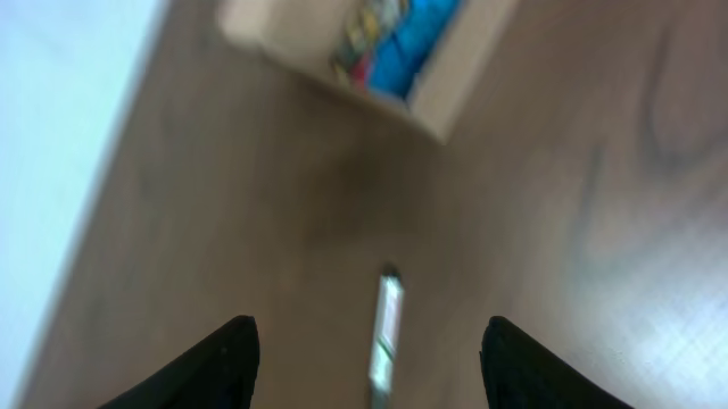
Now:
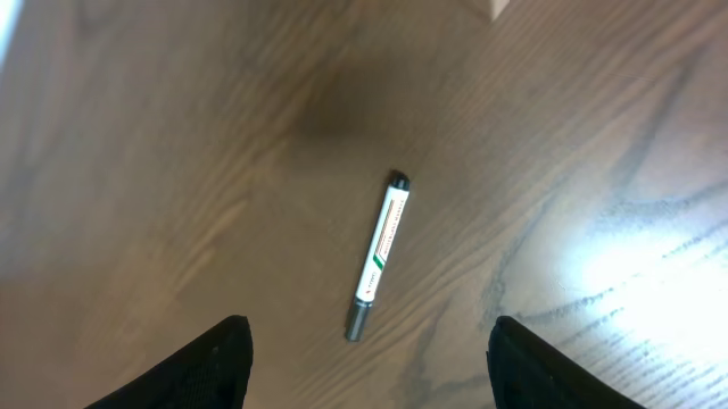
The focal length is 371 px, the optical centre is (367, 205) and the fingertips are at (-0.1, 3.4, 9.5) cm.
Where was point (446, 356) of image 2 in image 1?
out of view
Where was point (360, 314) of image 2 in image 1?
[376, 394]
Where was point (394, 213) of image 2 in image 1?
[389, 299]
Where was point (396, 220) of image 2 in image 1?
[392, 306]
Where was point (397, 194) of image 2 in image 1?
[390, 284]
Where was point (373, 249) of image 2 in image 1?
[377, 330]
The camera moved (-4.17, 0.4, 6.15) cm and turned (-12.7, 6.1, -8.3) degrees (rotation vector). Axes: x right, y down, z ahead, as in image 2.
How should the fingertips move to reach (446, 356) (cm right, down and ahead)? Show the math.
In image 1: out of view, so can't triangulate
Depth by eye ~ 28.6 cm
Right of the camera = (x - centre x) * depth / focal length = (446 - 367) * 28.6 / 371 = 6.1 cm
Down from the camera = (y - centre y) * depth / focal length = (356 - 205) * 28.6 / 371 = 11.6 cm
Offset = (right, down, depth) - fingertips = (6.1, 11.6, 28.6) - (-0.1, 3.4, 9.5) = (6.2, 8.2, 19.1) cm
Between the fingers? no
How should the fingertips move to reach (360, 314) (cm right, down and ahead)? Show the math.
In image 1: (376, 394)
Lens distortion: small
Corrected for the turn = (376, 394) rotated by (12.7, -6.1, 8.3) degrees = (318, 297)
Disparity in x = 318 - 360 = -42 px
Pixels from centre = 318 - 367 = -49 px
Depth = (focal length * move right - pixels from centre * move ahead) / disparity = (371 * (-4.17) - (-49) * 6.15) / (-42) = (-1547.07 - (-301.35)) / (-42) = -1245.72 / (-42) = 29.7 cm
Right of the camera = (x - centre x) * depth / focal length = (360 - 367) * 29.7 / 371 = -0.6 cm
Down from the camera = (y - centre y) * depth / focal length = (314 - 205) * 29.7 / 371 = 8.7 cm
Offset = (right, down, depth) - fingertips = (-0.6, 8.7, 29.7) - (-0.1, 3.4, 9.5) = (-0.5, 5.3, 20.2) cm
Between the fingers? no
